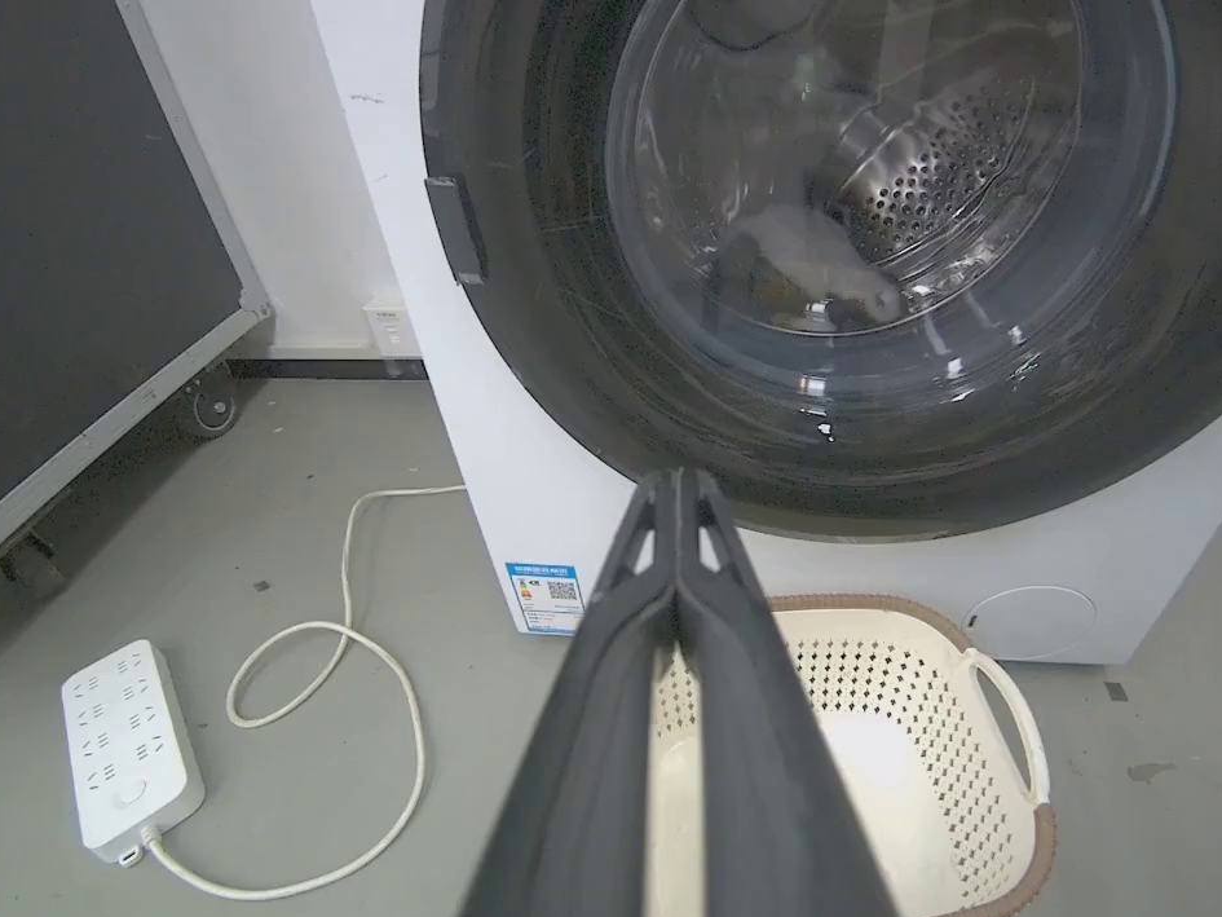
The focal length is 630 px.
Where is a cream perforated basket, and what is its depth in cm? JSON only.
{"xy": [892, 670], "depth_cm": 56.5}
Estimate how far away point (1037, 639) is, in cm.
59.1
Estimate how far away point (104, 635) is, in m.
0.756
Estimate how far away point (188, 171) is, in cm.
94.6
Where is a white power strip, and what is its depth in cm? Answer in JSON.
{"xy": [140, 790], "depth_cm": 56.5}
